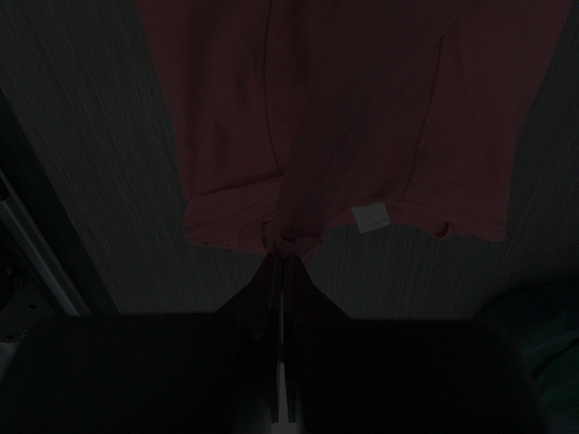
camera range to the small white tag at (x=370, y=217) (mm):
277
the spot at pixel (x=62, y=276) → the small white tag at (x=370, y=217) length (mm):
279
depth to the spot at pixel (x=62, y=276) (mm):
321
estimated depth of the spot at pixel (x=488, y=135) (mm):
237
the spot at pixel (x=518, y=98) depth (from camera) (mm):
222
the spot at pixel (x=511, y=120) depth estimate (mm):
228
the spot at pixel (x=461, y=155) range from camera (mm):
247
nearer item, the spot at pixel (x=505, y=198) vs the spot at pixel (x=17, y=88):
spot at pixel (x=17, y=88)
